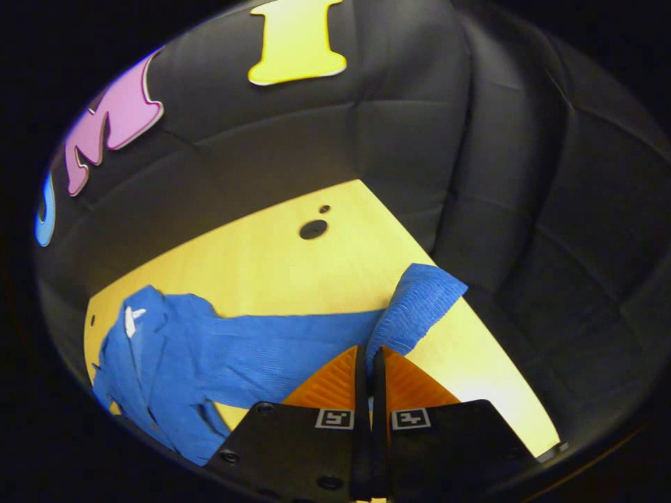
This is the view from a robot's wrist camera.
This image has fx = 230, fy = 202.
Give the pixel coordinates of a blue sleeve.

(306, 342)

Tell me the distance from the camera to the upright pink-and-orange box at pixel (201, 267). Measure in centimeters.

not visible

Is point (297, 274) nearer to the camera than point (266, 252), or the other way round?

point (297, 274)

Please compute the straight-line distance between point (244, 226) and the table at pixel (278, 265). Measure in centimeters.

18.7 centimeters

